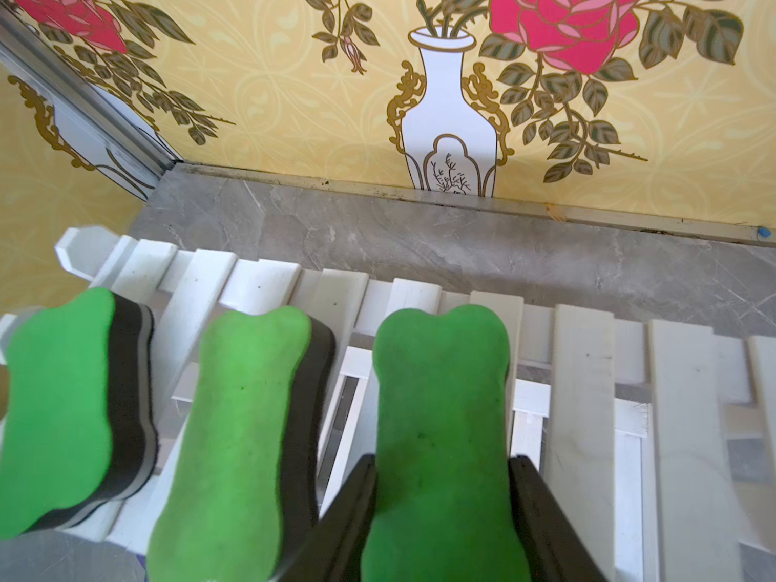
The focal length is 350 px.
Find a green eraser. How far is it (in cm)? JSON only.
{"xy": [238, 519], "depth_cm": 9.0}
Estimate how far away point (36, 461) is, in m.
0.105
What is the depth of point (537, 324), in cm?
12.6
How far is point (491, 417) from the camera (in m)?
0.089
